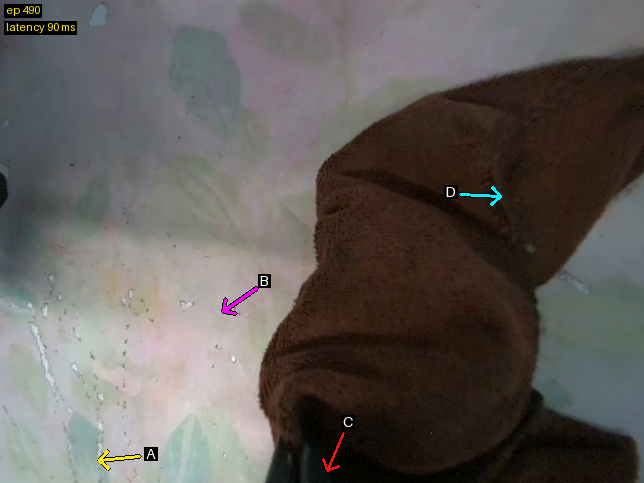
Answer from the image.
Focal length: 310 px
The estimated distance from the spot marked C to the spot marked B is 80 mm.
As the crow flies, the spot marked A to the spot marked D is 206 mm.
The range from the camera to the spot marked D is 111 mm.
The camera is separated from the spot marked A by 140 mm.
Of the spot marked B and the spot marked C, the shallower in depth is the spot marked C.
